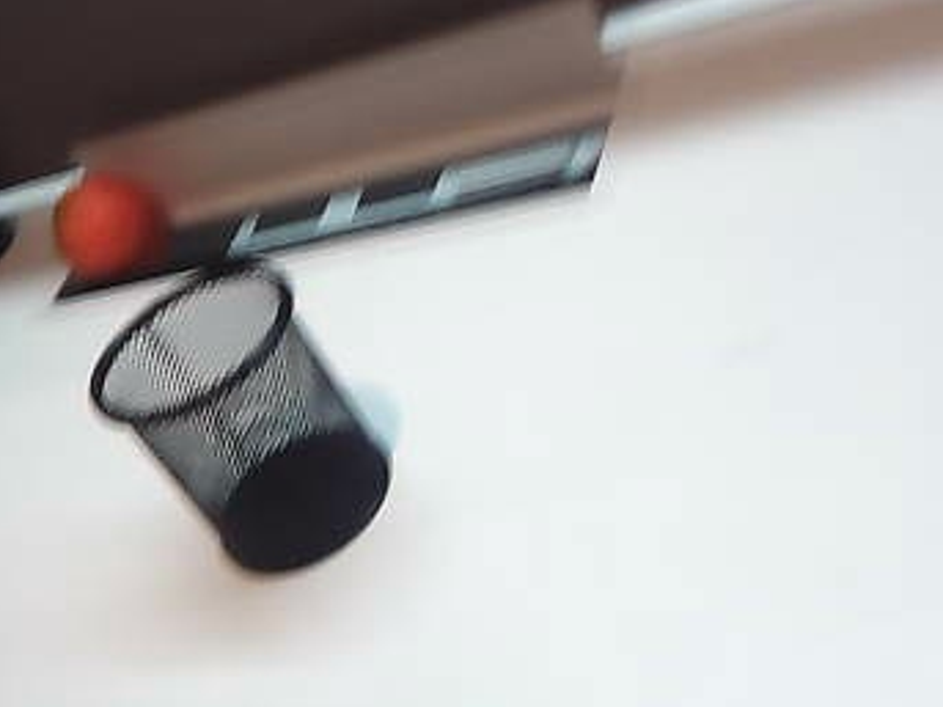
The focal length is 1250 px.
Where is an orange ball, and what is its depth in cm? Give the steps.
Pixel: (114, 232)
Opposite edges: (53, 225), (169, 225)
Apparent size = 169 − 53 = 116 px
Physical size ≈ 7.2 cm
Distance = focal length × physical size ÷ apparent size = 1250 × 7.2 ÷ 116 = 77.6 cm
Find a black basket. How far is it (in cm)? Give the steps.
Pixel: (309, 455)
Opposite edges: (156, 304), (359, 532)
Apparent size = √((359 − 156)² + (532 − 304)²) = 305 px
Physical size ≈ 12.7 cm
Distance = focal length × physical size ÷ apparent size = 1250 × 12.7 ÷ 305 = 52.0 cm
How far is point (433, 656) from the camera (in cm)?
44.5
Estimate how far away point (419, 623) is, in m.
0.459
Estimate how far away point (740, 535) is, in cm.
42.0
